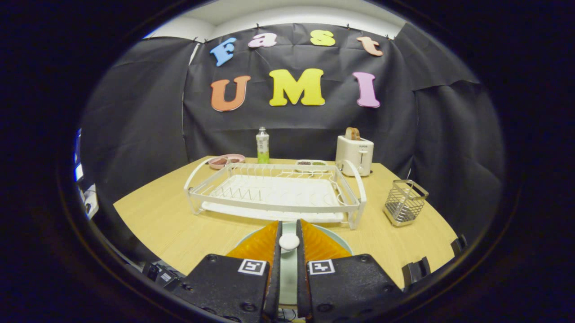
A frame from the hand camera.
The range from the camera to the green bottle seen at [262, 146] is 62.9 cm.
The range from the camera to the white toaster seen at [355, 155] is 52.8 cm.
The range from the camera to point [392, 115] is 75.3 cm.
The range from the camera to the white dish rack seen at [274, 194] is 41.2 cm.
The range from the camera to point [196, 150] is 90.5 cm.
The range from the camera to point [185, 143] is 86.8 cm.
